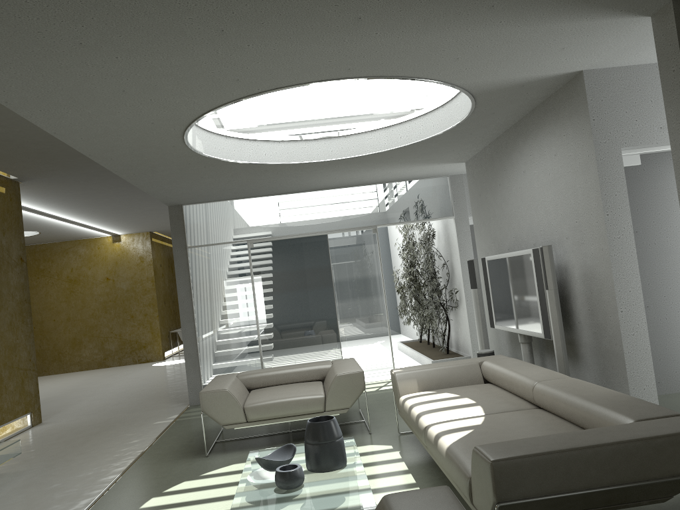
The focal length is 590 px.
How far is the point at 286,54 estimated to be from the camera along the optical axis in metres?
3.36

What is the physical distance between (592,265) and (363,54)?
7.94 ft

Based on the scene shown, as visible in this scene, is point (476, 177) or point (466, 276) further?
point (466, 276)

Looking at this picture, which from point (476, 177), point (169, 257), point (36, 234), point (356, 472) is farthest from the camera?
point (169, 257)

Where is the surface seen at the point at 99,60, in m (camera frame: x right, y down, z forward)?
(-1.28, -1.04, 3.14)

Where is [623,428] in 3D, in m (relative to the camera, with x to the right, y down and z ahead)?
(1.25, 0.77, 2.60)

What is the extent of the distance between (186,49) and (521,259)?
11.4 ft

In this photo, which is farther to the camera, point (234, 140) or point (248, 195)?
point (248, 195)

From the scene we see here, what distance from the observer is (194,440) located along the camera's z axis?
5.85 meters

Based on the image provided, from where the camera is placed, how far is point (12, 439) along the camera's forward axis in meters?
7.06

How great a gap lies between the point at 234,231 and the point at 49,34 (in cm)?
530

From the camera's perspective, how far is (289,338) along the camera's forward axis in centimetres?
795

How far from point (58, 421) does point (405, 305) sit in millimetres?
5565

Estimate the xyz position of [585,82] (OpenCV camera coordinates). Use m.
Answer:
(1.79, -1.26, 4.30)

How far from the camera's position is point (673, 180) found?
4.47m

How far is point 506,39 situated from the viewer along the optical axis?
139 inches

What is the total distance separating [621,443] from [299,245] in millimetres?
5926

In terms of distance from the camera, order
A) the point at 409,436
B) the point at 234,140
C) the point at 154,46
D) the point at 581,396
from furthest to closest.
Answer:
the point at 234,140 → the point at 409,436 → the point at 581,396 → the point at 154,46

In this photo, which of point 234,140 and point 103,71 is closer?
point 103,71

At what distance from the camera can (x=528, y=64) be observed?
402 centimetres

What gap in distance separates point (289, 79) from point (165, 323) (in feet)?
42.3

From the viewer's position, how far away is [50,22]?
2.68 metres

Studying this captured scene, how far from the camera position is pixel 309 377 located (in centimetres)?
598
